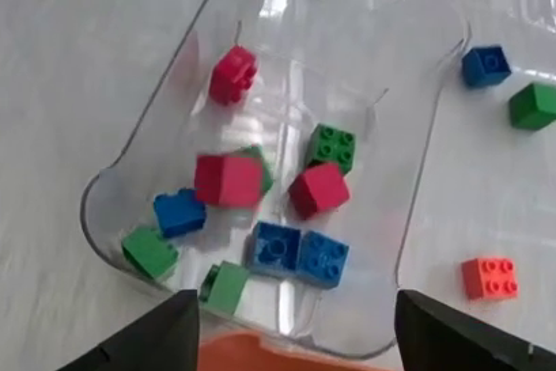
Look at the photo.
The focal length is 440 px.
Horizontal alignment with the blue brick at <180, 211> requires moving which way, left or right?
Left.
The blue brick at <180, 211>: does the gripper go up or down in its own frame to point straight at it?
Down.
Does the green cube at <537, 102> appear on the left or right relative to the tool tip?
Right.
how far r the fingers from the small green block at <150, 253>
Approx. 183 millimeters.
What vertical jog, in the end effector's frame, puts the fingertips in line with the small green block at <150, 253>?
Down by 49 millimeters.
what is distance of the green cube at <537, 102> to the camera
Approx. 390 millimeters.
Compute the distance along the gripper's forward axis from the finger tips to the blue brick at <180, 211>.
Approx. 180 millimeters.
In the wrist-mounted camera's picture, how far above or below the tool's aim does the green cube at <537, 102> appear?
Up by 35 millimeters.
